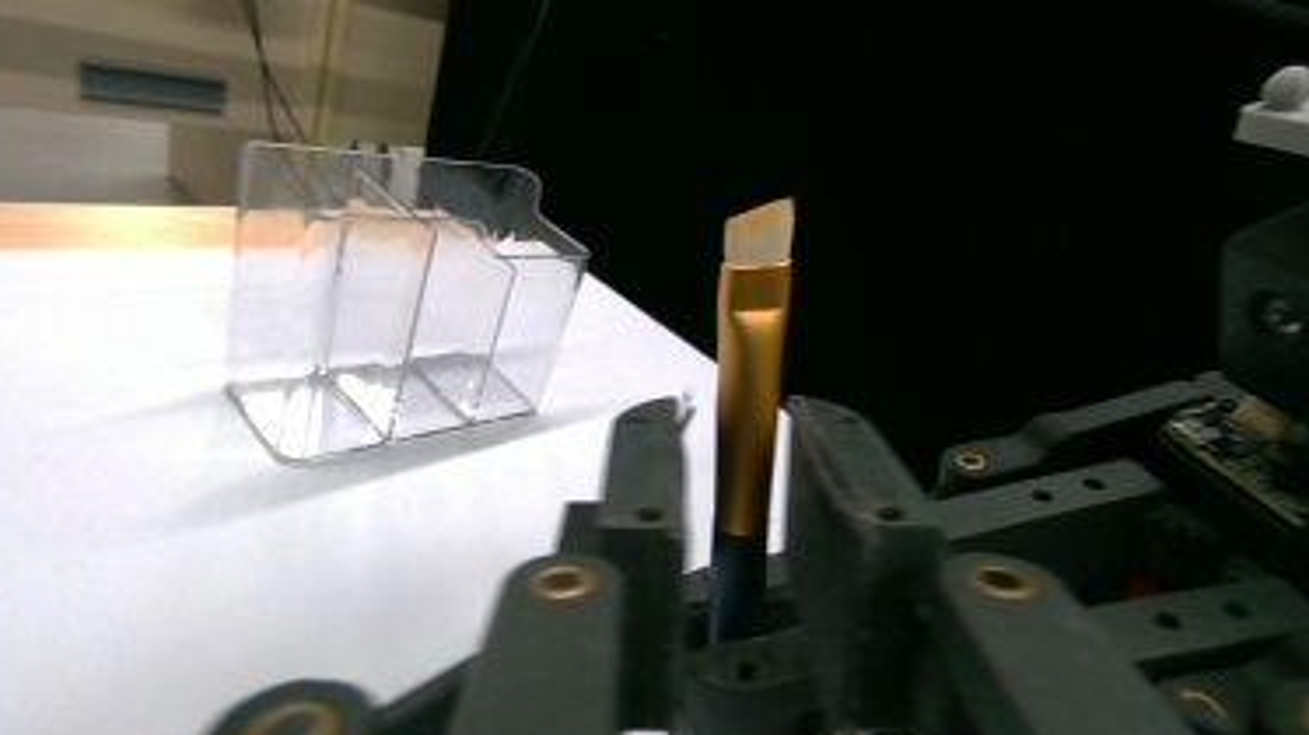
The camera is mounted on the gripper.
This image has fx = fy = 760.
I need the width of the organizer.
About 131 mm.
